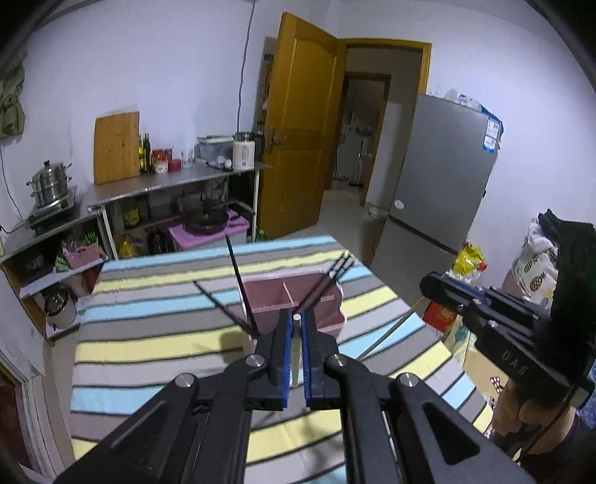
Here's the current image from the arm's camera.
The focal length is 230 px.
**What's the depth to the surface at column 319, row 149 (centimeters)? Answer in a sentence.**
Measured from the camera, the surface at column 319, row 149 is 190.4 cm away.

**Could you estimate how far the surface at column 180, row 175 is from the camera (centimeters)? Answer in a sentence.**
The surface at column 180, row 175 has a depth from the camera of 117.4 cm.

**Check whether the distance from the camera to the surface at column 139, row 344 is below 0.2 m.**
no

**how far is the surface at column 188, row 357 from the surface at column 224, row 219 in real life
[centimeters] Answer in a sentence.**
The actual distance between the surface at column 224, row 219 and the surface at column 188, row 357 is close to 124.2 cm.

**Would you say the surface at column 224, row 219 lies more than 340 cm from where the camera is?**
no

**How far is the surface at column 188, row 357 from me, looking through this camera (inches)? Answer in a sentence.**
From where the picture was taken, the surface at column 188, row 357 is about 13.3 in away.

